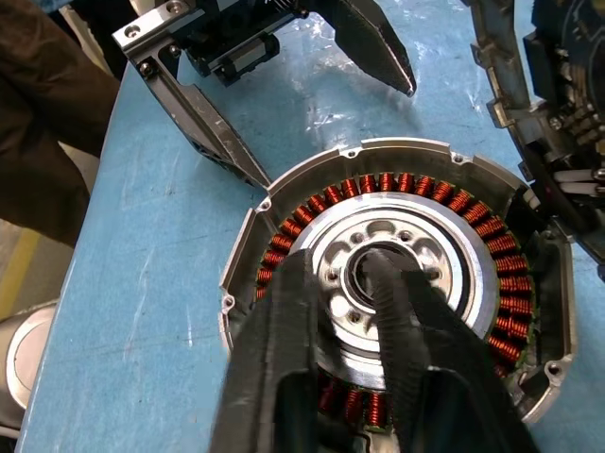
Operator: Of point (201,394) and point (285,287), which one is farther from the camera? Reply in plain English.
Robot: Probably point (201,394).
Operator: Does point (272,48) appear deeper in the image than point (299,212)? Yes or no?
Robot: Yes
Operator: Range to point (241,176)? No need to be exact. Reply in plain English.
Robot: Its depth is about 16 cm.
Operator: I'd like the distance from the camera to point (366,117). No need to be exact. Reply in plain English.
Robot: Roughly 18 cm from the viewpoint.
